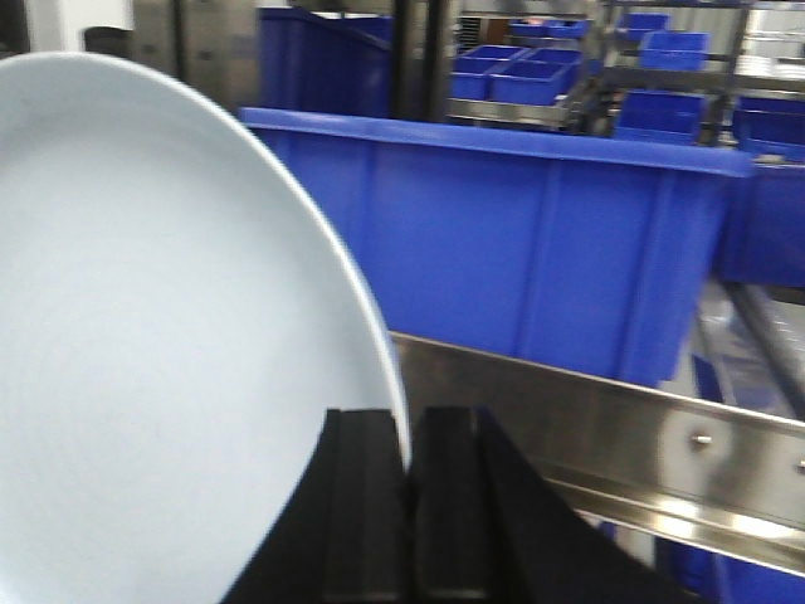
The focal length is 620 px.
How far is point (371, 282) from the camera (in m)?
0.469
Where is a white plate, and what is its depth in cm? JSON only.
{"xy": [151, 352], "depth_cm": 16.8}
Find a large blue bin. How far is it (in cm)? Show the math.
Location: (503, 239)
Endpoints: (478, 349), (498, 131)
Span in pixels = sqrt((498 - 478)^2 + (349 - 131)^2) = 219 px
True span ≈ 15.3 cm
Depth = focal length * true span / span in pixels = 620 * 15.3 / 219 = 43.3 cm
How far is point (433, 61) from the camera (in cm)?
100.0
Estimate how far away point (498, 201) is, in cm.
41.7
